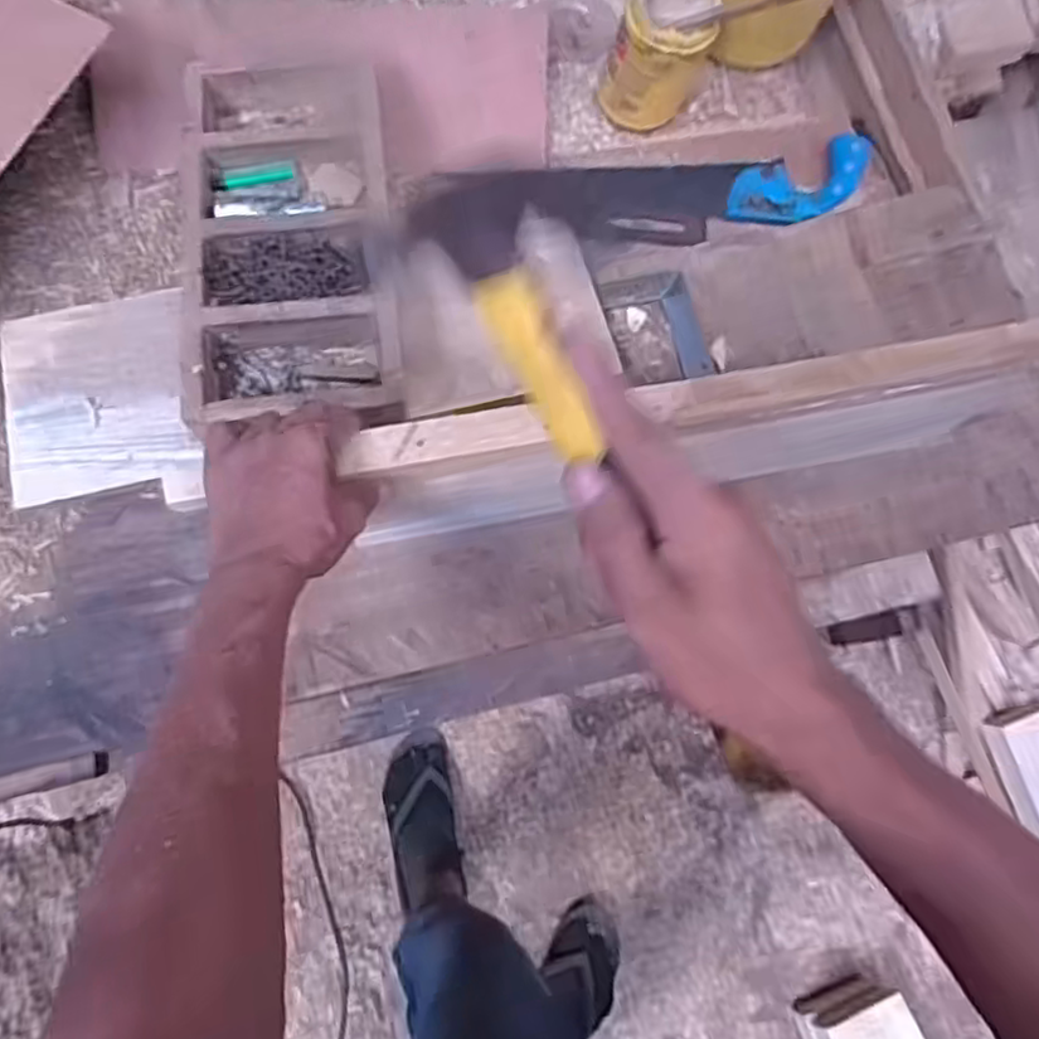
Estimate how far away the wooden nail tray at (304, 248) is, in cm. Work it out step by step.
Edge pixels: (267, 66), (290, 407)
Real size ≈ 31.0 cm
Apparent size = √((290 − 267)² + (407 − 66)²) = 342 px
Focal length ≈ 810 px
Distance = focal length × real size / apparent size = 810 × 31.0 / 342 = 73.4 cm
